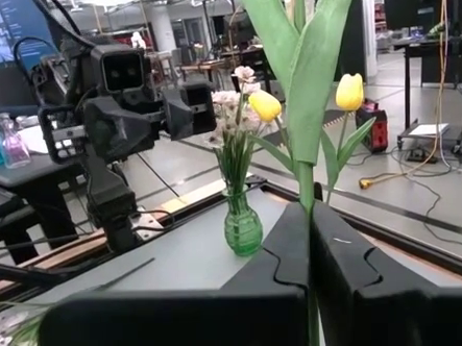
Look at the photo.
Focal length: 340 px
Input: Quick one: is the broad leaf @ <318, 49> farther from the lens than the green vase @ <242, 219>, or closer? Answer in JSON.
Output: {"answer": "closer"}
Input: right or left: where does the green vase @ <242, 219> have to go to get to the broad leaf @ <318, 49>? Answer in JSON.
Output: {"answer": "right"}
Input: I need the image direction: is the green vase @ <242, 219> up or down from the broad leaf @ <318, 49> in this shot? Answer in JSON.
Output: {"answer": "down"}
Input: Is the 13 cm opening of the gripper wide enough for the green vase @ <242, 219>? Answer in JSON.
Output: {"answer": true}
